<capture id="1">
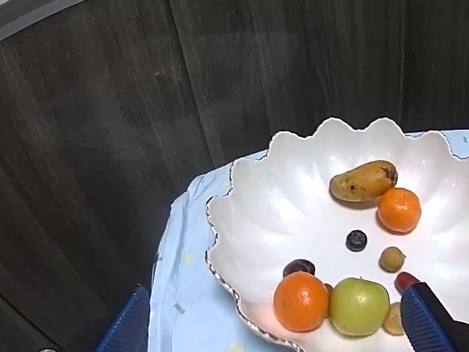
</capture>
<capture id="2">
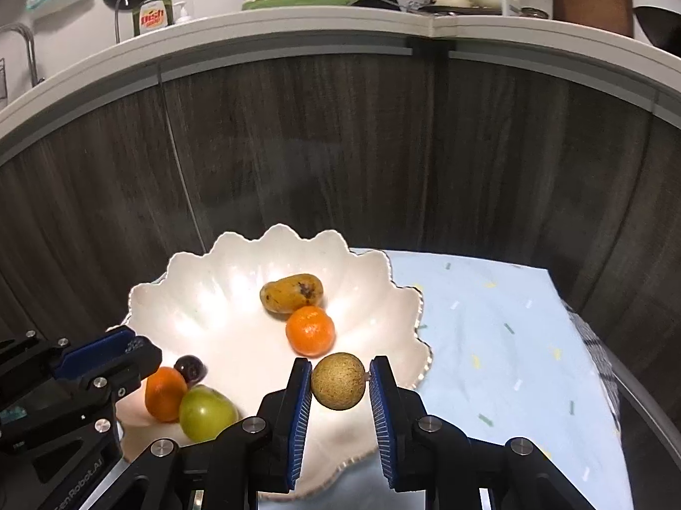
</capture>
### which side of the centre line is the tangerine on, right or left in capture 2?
left

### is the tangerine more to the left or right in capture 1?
right

